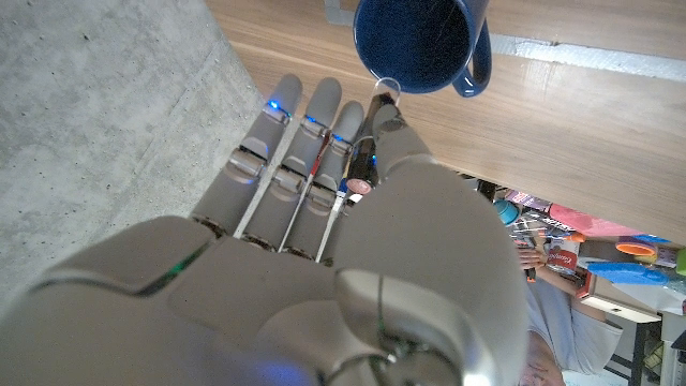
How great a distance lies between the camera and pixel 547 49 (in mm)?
223

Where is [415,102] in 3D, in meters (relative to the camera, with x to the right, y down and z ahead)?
(0.115, -0.133, 0.354)

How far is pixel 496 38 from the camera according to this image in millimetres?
233

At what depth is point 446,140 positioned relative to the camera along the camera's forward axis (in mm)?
401

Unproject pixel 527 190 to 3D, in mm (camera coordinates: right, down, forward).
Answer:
(333, -14, 417)

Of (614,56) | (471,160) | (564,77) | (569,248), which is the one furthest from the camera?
(569,248)

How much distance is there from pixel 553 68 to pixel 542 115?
63 mm

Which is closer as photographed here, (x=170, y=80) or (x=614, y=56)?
(x=614, y=56)

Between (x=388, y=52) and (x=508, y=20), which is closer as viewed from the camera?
(x=388, y=52)

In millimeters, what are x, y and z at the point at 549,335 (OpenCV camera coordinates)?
(915, 546, 1031)

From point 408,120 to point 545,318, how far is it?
1205 millimetres

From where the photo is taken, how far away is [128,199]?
1.190 feet

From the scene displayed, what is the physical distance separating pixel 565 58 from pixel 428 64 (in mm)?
146

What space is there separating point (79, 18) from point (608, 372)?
7.690ft

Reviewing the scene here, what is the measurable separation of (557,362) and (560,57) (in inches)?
50.98

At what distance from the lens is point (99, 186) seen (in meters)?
0.324

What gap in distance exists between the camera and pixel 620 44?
197 millimetres

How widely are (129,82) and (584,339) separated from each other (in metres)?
1.571

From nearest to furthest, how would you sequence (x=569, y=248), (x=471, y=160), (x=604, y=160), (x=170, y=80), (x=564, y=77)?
(x=564, y=77), (x=604, y=160), (x=170, y=80), (x=471, y=160), (x=569, y=248)

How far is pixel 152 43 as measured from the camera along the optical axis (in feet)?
1.071

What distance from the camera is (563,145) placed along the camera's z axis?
30.6cm

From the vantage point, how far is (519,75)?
0.255 metres
